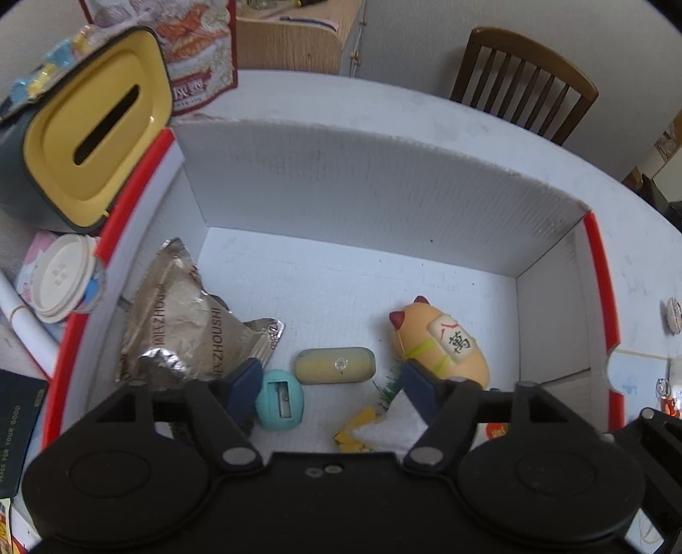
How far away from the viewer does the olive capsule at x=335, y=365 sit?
about 0.199 meters
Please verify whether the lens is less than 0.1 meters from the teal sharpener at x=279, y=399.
nope
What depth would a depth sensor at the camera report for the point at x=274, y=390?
about 0.189 meters
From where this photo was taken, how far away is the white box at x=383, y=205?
about 0.207 meters
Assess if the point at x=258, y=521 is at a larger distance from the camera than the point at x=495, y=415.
nope
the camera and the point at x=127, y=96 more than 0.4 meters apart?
nope
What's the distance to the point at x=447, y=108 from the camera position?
about 0.356 meters
